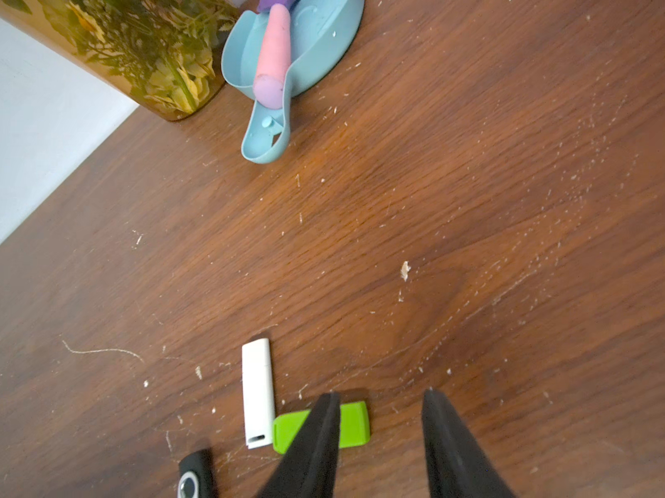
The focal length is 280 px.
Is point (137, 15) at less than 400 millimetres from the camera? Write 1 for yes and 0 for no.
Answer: 1
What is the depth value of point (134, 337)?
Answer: 28 centimetres.
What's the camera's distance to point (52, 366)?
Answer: 34 centimetres.
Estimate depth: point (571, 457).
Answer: 10 centimetres.
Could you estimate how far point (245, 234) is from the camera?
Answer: 25 centimetres.
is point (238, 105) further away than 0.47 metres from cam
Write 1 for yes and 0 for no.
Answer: 0
